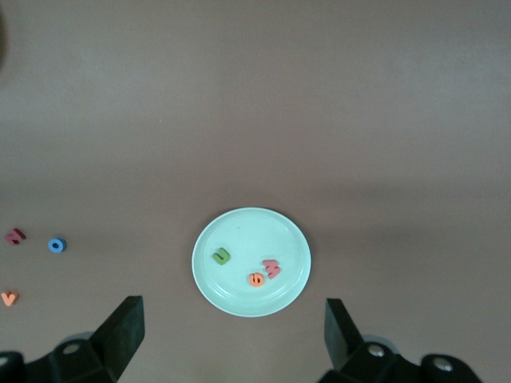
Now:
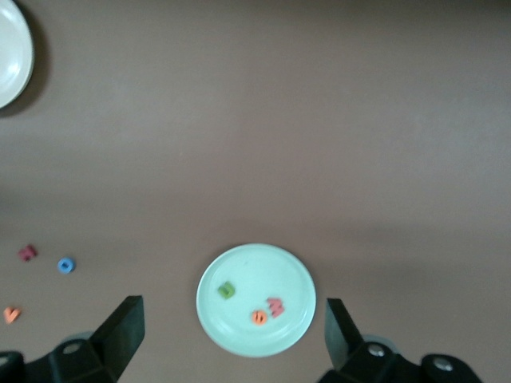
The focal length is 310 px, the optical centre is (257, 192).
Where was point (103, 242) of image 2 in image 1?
[91, 219]
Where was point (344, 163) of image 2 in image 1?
[331, 117]
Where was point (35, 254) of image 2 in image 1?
[23, 237]
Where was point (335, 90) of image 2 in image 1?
[317, 39]
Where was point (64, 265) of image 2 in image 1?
[54, 245]
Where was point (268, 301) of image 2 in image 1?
[264, 263]
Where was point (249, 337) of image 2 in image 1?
[248, 299]
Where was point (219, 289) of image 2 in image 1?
[214, 255]
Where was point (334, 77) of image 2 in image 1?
[315, 25]
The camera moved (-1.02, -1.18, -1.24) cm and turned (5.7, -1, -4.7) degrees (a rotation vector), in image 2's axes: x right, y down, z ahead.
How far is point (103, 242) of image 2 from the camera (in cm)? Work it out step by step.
Match in image 1: (91, 219)
Lens distortion: small
Corrected for the turn = (91, 219) rotated by (-5.7, 1, 4.7) degrees = (93, 236)
Parallax in x = 93 - 103 = -10 px
Pixels from centre = 93 - 257 = -164 px
Depth = (focal length · move right - pixels from centre · move ahead) / parallax = (310 · (-1.02) - (-164) · (-1.24)) / (-10) = (-316.2 - 203.36) / (-10) = -519.56 / (-10) = 52.0 cm
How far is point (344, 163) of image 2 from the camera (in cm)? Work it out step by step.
Match in image 1: (331, 117)
Lens distortion: small
Corrected for the turn = (331, 117) rotated by (-5.7, 1, 4.7) degrees = (340, 155)
Parallax in y = 155 - 163 = -8 px, too small to triangulate
Depth by eye ≈ 50.7 cm
